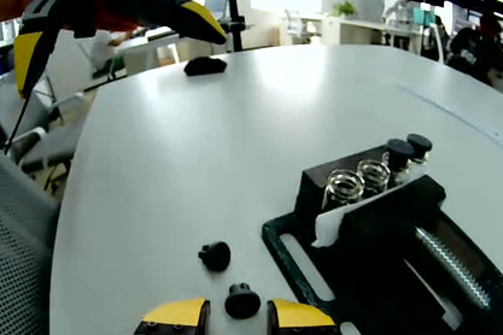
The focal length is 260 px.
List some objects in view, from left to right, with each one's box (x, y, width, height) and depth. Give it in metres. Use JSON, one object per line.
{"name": "black computer mouse", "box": [183, 57, 44, 19], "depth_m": 0.524}
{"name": "black rubber stopper", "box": [198, 241, 32, 30], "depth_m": 0.147}
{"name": "black rubber stopper", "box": [224, 283, 37, 36], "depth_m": 0.122}
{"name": "gray mesh chair", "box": [285, 10, 33, 35], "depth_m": 3.785}
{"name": "green potted plant", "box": [333, 1, 24, 17], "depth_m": 3.346}
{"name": "black rubber stopper", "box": [386, 139, 28, 33], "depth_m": 0.123}
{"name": "black rubber stopper", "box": [407, 134, 26, 25], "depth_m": 0.127}

